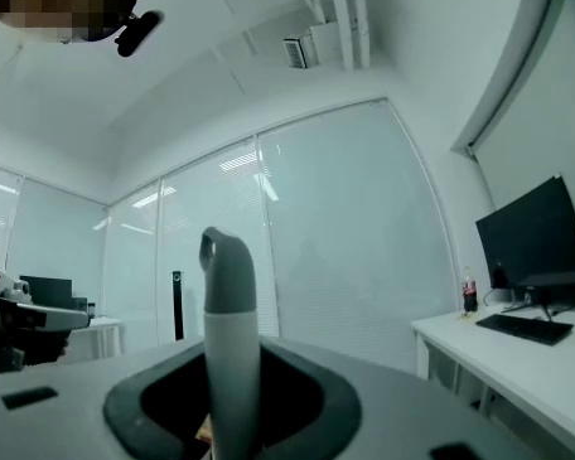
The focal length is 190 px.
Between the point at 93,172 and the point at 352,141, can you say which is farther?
the point at 93,172

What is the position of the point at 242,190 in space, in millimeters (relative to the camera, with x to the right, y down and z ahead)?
(-351, -319, 1490)

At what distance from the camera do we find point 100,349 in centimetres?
134.8

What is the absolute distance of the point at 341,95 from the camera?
149.1 cm

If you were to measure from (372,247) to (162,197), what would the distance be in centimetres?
196.4

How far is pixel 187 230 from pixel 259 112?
128.3cm

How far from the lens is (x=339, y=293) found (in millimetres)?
1157

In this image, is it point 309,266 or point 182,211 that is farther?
point 182,211

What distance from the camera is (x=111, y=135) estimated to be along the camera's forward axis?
6.808 feet

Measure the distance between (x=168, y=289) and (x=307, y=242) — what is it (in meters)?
1.28

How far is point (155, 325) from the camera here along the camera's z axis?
1380 millimetres

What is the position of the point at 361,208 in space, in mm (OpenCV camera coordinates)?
(481, -140, 1252)

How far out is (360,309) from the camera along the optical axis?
1.11 m

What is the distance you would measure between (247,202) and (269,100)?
1.06 meters

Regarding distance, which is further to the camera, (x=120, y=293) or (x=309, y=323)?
(x=120, y=293)

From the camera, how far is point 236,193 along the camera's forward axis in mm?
1498

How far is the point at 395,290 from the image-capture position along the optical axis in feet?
3.58

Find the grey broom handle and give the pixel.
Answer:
(227, 340)
